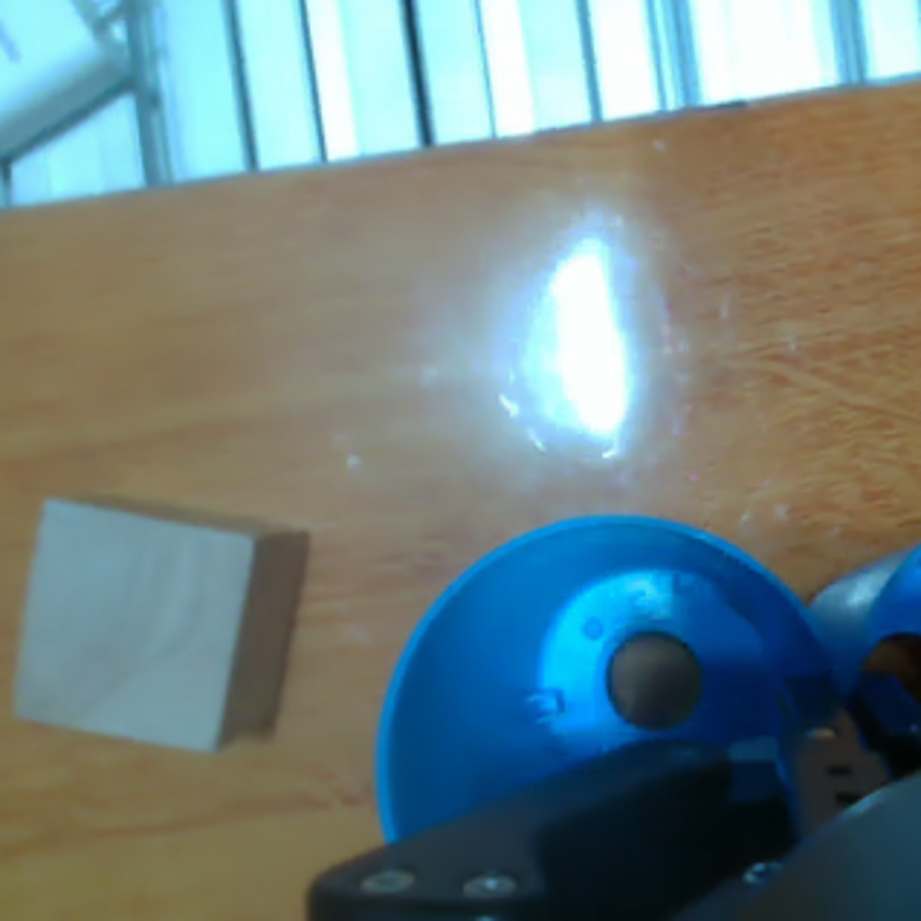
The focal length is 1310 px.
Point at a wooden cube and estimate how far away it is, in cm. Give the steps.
Location: (160, 600)
Endpoints: (28, 604), (288, 647)
Size in pixels = √((288 - 28)² + (647 - 604)²) = 264 px
Physical size ≈ 6.2 cm
Distance = focal length · physical size / size in pixels = 1310 · 6.2 / 264 = 30.8 cm
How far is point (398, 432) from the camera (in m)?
0.342
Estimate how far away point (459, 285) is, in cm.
34.4
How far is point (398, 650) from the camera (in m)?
0.340
